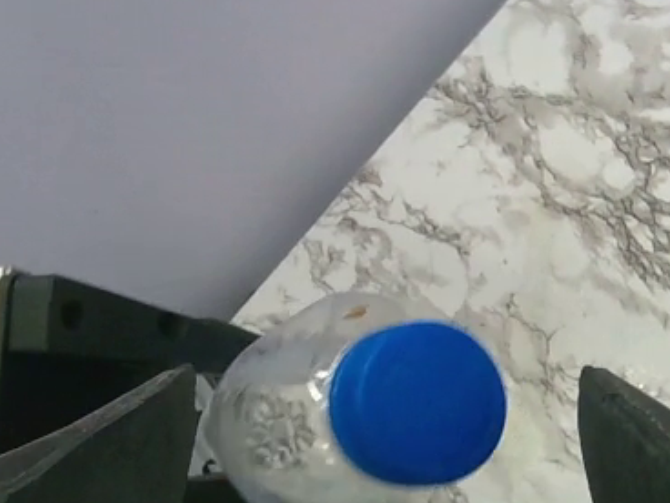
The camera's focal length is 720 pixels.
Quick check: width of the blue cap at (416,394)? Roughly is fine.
0.03 m

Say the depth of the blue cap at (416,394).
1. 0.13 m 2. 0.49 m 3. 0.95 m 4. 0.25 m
1.

